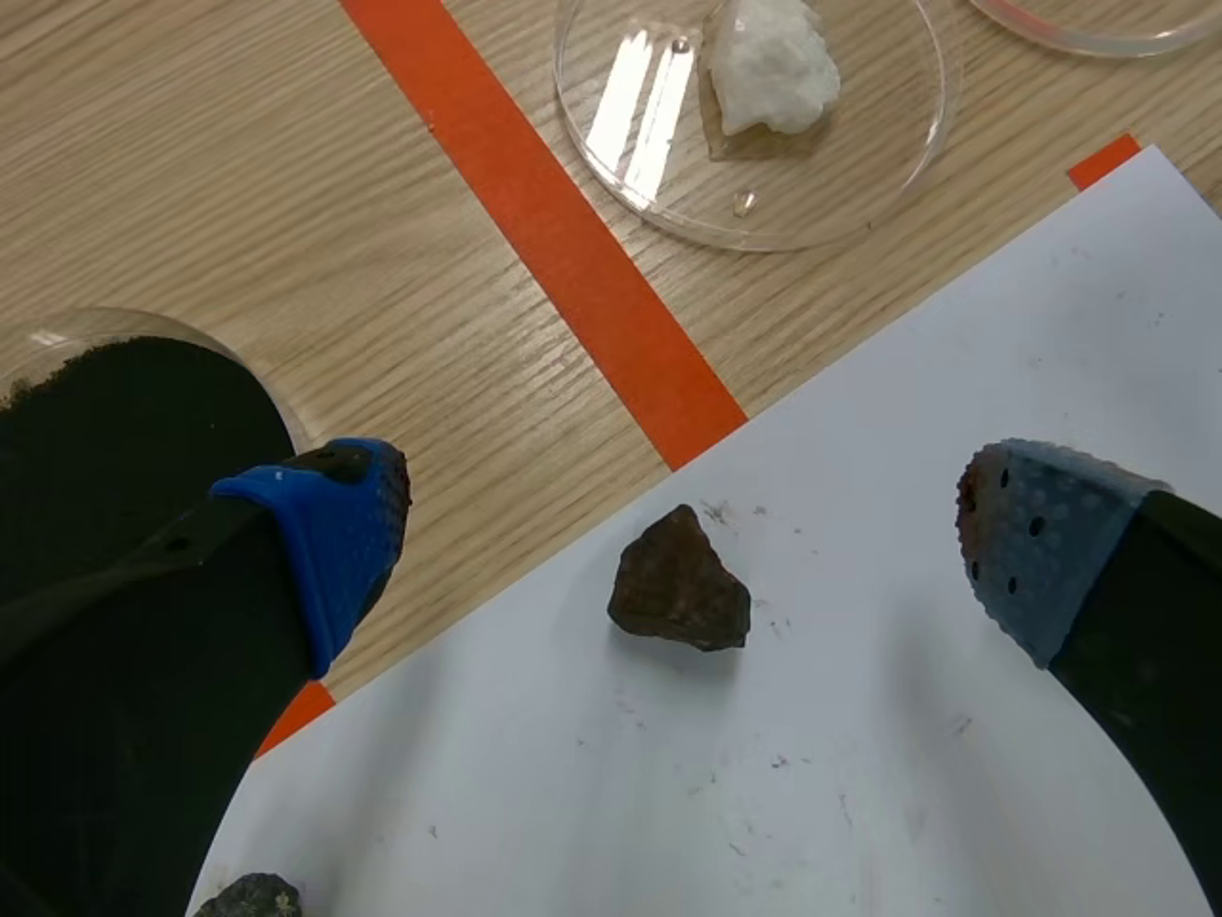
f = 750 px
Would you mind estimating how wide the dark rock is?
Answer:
2.4cm
